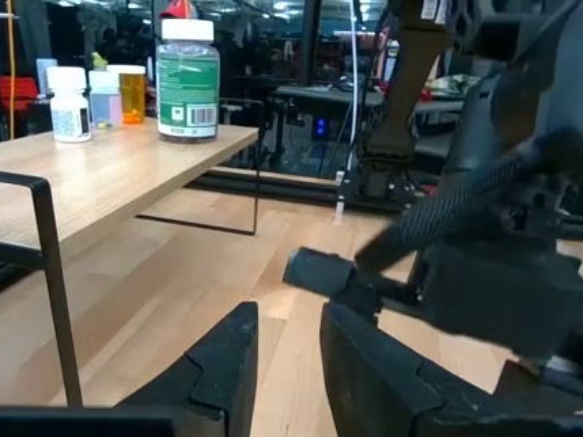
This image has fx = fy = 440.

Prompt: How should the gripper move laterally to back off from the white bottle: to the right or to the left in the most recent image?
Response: right

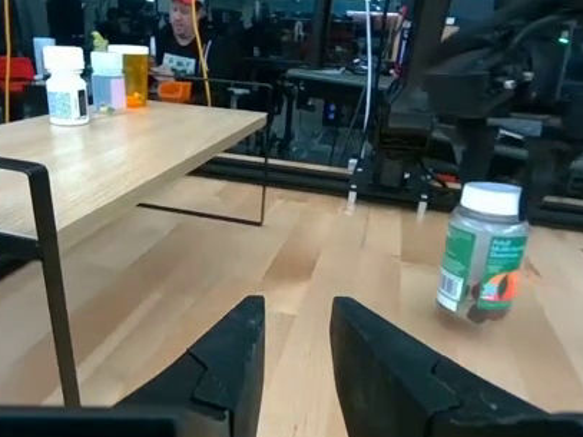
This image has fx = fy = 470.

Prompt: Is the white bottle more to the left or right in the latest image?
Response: left

